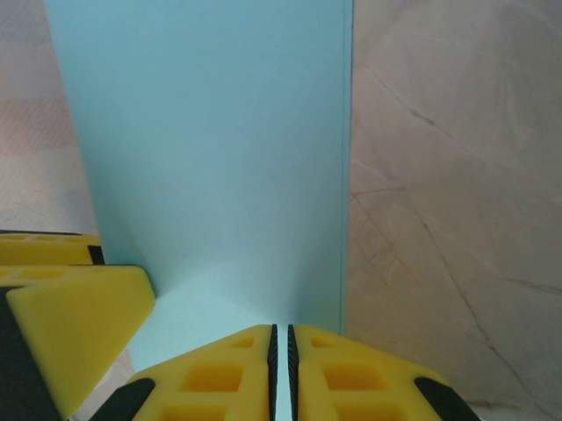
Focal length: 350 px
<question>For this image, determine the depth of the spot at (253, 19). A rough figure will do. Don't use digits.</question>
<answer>seventy-four millimetres</answer>
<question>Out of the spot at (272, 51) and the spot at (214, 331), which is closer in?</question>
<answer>the spot at (272, 51)</answer>
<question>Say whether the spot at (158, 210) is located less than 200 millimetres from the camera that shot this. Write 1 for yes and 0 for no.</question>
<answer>1</answer>
